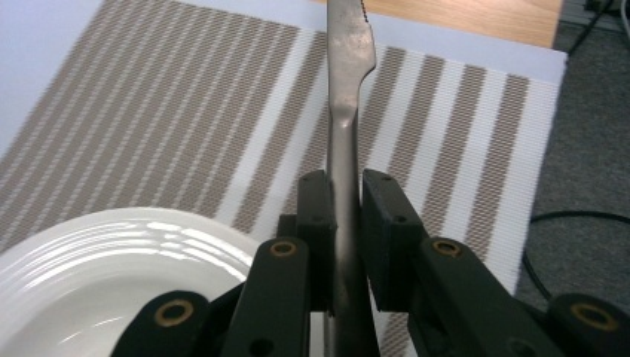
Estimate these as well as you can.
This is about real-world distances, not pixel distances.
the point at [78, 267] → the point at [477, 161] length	19.8 cm
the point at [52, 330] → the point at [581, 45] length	130.4 cm
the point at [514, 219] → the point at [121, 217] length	18.4 cm
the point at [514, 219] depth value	15.5 cm
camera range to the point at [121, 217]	14.4 cm
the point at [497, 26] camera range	20.0 cm
